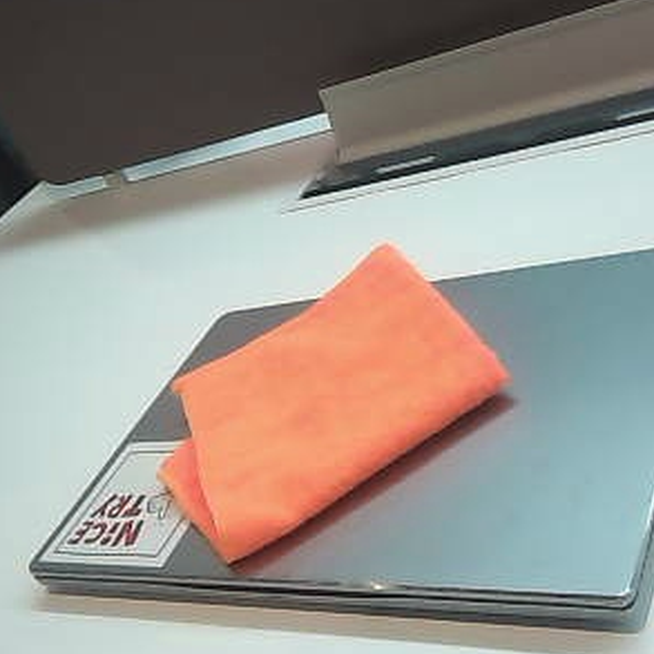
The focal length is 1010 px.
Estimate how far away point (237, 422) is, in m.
0.528
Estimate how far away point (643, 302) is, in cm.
48.8
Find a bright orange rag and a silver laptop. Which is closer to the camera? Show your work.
Bright orange rag: pixel (327, 398), depth ≈ 51.6 cm
Silver laptop: pixel (530, 516), depth ≈ 40.7 cm
Comparison: 40.7 < 51.6
Closer to the camera: silver laptop
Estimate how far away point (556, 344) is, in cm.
49.2
